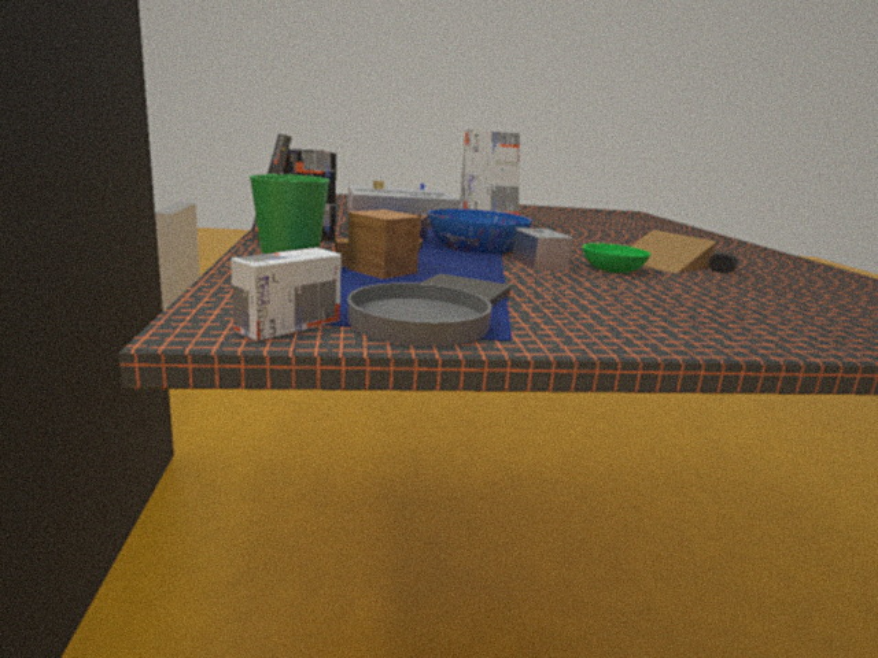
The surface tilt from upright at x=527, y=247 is 0 degrees.
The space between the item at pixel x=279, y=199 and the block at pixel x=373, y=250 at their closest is 2.6cm.
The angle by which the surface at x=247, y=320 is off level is 90 degrees.
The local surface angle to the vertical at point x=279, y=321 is 0 degrees.
